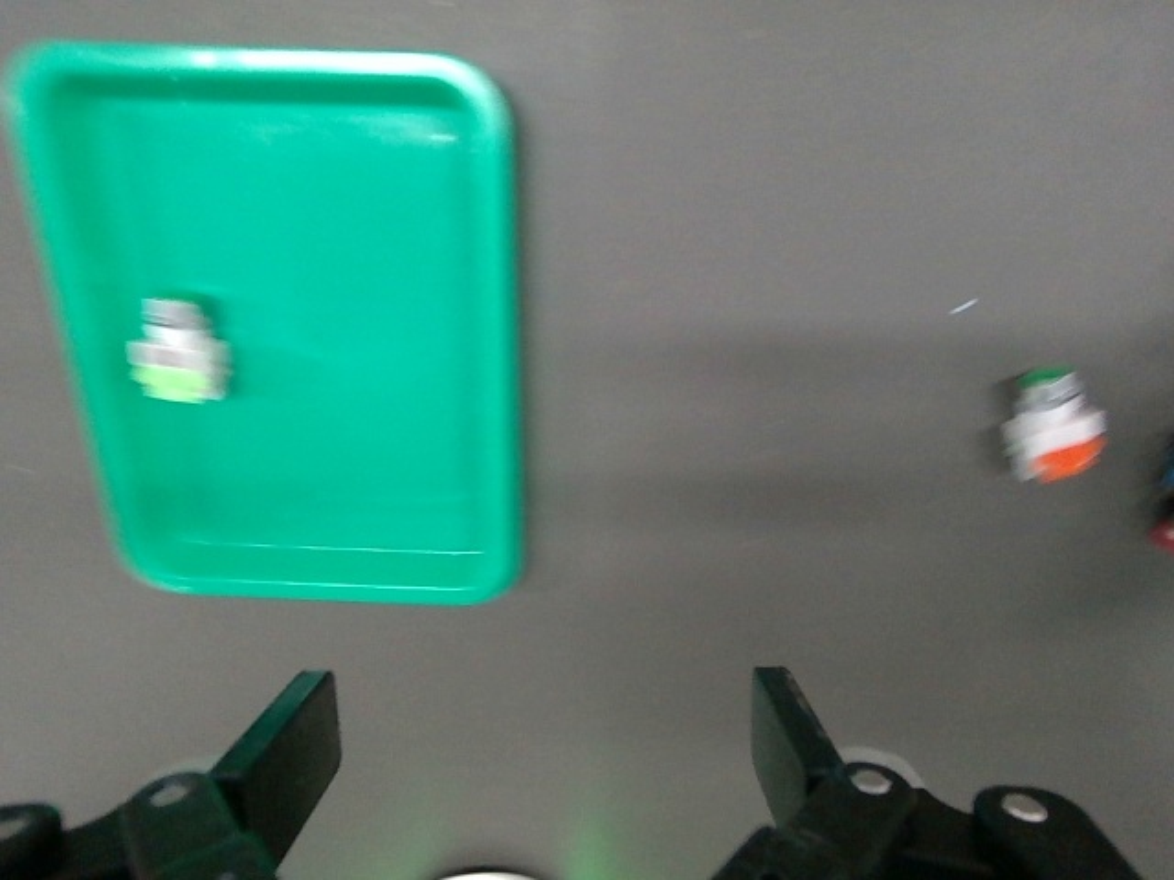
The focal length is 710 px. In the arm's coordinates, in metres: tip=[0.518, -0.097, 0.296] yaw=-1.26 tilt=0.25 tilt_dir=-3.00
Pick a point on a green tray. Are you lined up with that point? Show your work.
Green tray: at (424, 275)
Going straight down, the gripper lands at: (596, 386)
Offset right in the image ≈ -0.102 m
Offset up in the image ≈ 0.071 m
Image right, in the arm's axes = (cos(yaw), sin(yaw)) = (cos(-1.26), sin(-1.26)) = (0.306, -0.952)
Image up, in the arm's axes = (-sin(yaw), cos(yaw)) = (0.952, 0.306)
Move = offset right · image right + offset up · image up = -0.102 · (0.306, -0.952) + 0.071 · (0.952, 0.306) = (0.036, 0.119) m
Target = tip + move = (0.518, -0.097) + (0.036, 0.119) = (0.554, 0.022) m
Length of the move = √(0.036² + 0.119²) = 0.124 m
Lined up (within 0.02 m)? 0.124 ≥ 0.02, so no
